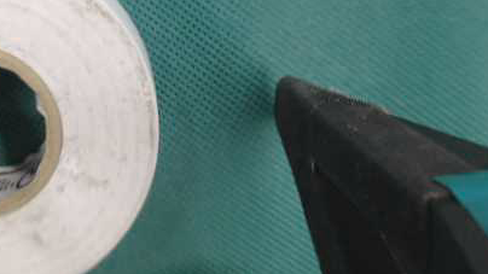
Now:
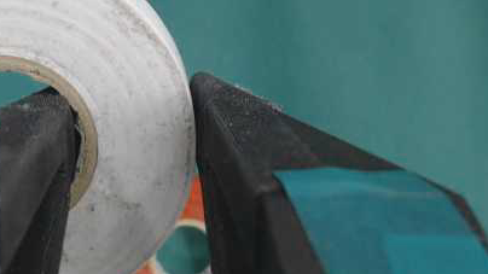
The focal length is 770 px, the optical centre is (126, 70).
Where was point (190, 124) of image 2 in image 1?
moved
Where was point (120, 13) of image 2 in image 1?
moved
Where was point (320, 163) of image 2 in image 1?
on the gripper
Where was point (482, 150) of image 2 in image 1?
out of view
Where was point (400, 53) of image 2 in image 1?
out of view
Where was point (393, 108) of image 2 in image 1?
out of view
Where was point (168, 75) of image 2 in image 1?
moved
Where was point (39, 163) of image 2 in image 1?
on the gripper
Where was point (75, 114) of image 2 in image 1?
moved
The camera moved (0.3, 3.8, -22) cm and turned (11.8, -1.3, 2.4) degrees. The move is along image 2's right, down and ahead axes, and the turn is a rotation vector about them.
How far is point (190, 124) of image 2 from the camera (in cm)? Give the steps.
Same point in image 1: it moved, so can't triangulate
Depth by eye ~ 14.9 cm
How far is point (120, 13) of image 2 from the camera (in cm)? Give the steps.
Same point in image 1: it moved, so can't triangulate
Depth by eye ~ 14.0 cm
